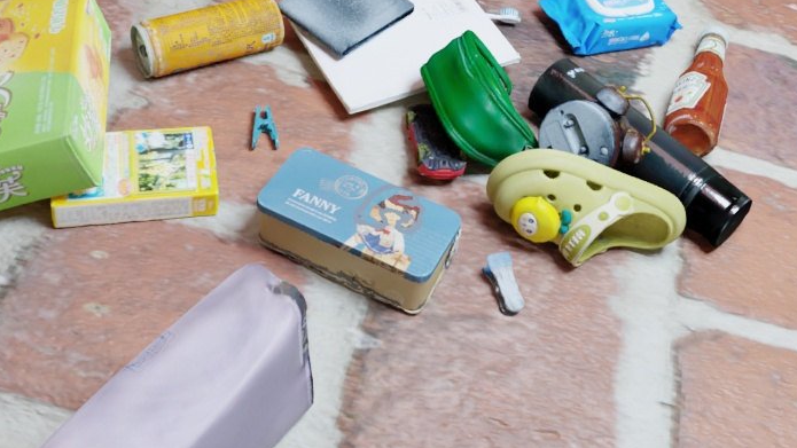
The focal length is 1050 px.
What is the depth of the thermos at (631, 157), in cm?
107.4
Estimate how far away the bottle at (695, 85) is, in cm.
116.8
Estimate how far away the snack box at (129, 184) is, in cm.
94.4
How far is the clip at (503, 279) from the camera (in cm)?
93.7
